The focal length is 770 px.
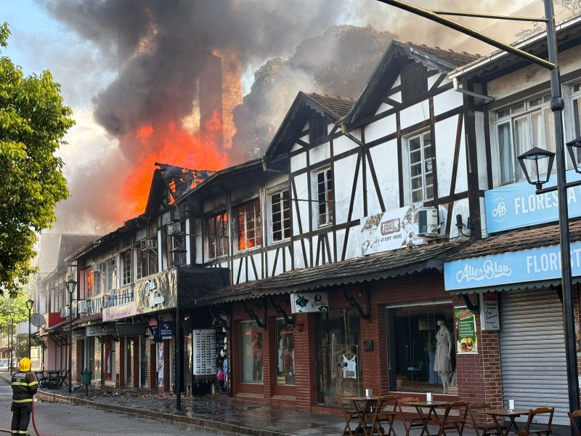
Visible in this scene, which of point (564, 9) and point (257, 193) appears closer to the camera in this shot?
point (257, 193)

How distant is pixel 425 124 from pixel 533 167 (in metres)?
2.68

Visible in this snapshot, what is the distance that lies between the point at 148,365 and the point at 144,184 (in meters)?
16.9

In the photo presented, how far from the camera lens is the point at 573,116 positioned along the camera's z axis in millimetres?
13047

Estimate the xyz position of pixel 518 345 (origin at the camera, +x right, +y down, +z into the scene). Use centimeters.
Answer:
(403, 225, 1358)

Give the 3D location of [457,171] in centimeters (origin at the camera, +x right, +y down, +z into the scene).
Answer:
(320, -88, 1471)

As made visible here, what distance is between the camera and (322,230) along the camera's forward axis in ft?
62.4

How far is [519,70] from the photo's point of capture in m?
13.8

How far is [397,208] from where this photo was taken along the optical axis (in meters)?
16.0

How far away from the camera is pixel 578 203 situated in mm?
12406

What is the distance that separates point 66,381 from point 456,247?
110ft

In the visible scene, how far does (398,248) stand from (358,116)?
11.0ft

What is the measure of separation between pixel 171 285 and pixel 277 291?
7.01m

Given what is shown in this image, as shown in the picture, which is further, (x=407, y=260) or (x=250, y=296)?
(x=250, y=296)

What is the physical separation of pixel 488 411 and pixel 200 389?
619 inches

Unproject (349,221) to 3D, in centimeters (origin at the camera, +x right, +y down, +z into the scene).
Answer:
(138, 9, 1797)

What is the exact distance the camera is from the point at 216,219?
83.6ft

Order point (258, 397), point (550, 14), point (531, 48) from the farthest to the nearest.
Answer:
point (258, 397), point (531, 48), point (550, 14)

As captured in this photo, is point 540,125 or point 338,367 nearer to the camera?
point 540,125

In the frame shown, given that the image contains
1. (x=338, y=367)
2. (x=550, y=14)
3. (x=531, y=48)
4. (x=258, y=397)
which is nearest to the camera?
(x=550, y=14)

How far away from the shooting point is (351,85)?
59.2 m

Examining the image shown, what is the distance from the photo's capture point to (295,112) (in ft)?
65.3

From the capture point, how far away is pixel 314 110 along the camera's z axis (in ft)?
64.4
